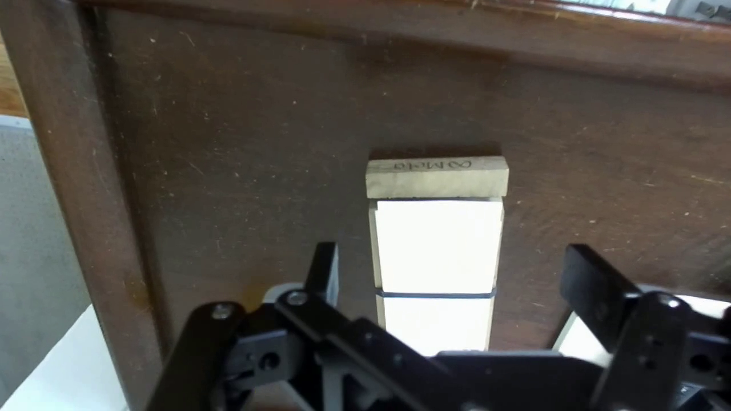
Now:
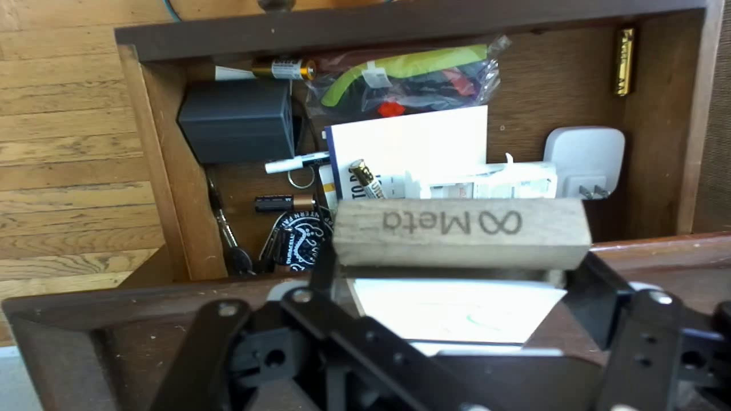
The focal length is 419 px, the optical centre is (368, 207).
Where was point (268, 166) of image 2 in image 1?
out of view
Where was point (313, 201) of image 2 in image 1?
out of view
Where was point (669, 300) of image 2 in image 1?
on the gripper
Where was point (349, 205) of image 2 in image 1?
moved
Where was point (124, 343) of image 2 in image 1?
[118, 39]
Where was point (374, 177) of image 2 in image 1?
out of view
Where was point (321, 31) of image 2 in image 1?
out of view
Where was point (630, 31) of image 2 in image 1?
out of view
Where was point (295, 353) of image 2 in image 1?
on the gripper
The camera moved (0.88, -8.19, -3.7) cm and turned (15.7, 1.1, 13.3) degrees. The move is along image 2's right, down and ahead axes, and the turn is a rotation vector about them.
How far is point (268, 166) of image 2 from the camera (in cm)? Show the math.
Match in image 1: out of view, so can't triangulate
Estimated depth ≈ 33.3 cm
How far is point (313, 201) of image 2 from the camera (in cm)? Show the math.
Match in image 1: out of view, so can't triangulate
Estimated depth ≈ 35.2 cm
